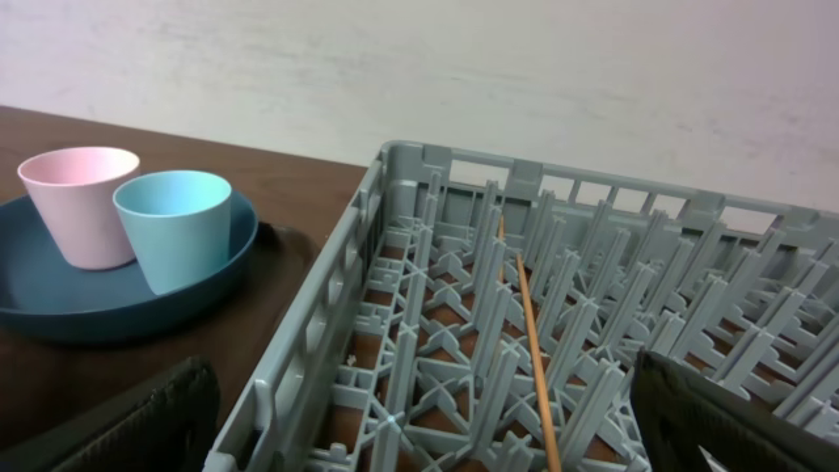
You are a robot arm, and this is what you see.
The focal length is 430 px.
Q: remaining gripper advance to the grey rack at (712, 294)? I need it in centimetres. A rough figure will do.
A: 20 centimetres.
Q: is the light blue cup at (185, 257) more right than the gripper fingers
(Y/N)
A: N.
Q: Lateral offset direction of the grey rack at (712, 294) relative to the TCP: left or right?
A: Right.
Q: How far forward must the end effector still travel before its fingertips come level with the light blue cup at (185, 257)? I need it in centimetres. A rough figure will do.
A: 19 centimetres.
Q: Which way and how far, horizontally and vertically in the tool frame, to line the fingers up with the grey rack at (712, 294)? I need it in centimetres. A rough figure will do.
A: 22 centimetres to the right, 10 centimetres down.
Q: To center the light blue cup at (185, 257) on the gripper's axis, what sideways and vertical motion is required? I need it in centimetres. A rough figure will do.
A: 16 centimetres to the left, 7 centimetres down.
